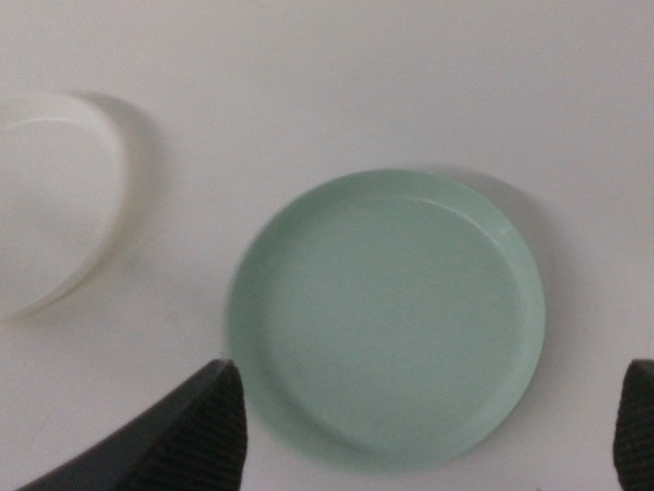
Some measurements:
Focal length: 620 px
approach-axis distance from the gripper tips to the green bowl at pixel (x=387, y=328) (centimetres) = 23.0
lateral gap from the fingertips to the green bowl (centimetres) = left by 1.4
